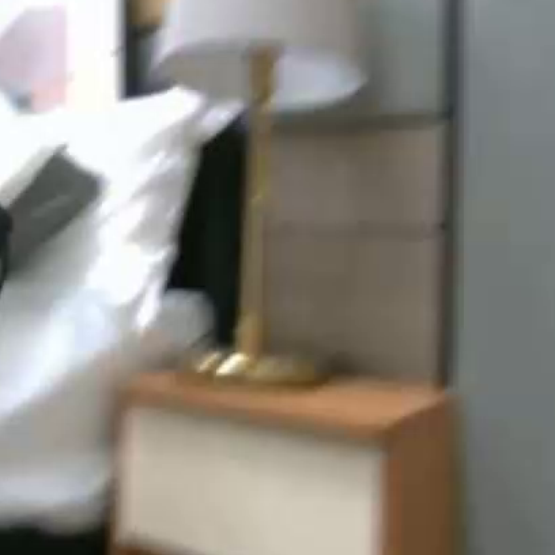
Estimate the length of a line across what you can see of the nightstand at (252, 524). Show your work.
True size ≈ 49.0 cm
Opposite edges: (113, 520), (457, 532)
Apparent size = √((457 − 113)² + (532 − 520)²) = 344 px
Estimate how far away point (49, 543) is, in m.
0.891
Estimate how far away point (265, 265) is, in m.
1.163
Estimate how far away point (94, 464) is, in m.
0.886
